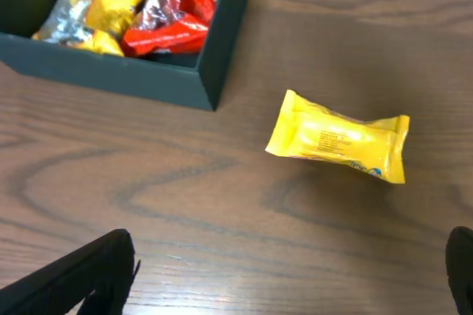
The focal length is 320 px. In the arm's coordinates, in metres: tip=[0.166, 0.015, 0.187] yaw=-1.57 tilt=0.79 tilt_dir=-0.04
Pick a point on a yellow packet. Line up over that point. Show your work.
Yellow packet: at (318, 135)
Where the gripper would land: (275, 256)
Gap right in the picture ≈ 0.036 m
Gap up in the picture ≈ 0.106 m
Picture right, in the arm's axes = (cos(yaw), sin(yaw)) = (cos(-1.57), sin(-1.57)) = (0.001, -1.000)
Picture up, in the arm's axes = (-sin(yaw), cos(yaw)) = (1.000, 0.001)
Move = gap right × picture right + gap up × picture up = 0.036 × (0.001, -1.000) + 0.106 × (1.000, 0.001) = (0.106, -0.036) m
Goal = tip + move = (0.166, 0.015) + (0.106, -0.036) = (0.272, -0.021) m
Distance to move = √(0.106² + (-0.036)²) = 0.112 m
Lined up before the move (within 0.02 m)? 0.112 ≥ 0.02, so no
